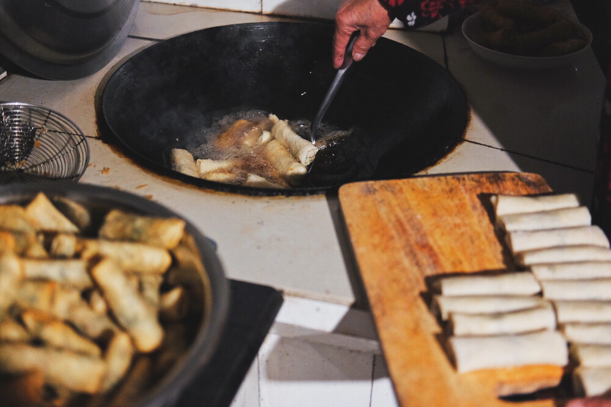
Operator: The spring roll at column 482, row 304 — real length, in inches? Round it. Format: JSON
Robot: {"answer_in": 5}
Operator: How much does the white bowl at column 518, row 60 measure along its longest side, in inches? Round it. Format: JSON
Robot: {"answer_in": 8}
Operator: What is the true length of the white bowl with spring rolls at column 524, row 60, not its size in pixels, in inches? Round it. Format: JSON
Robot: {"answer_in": 8}
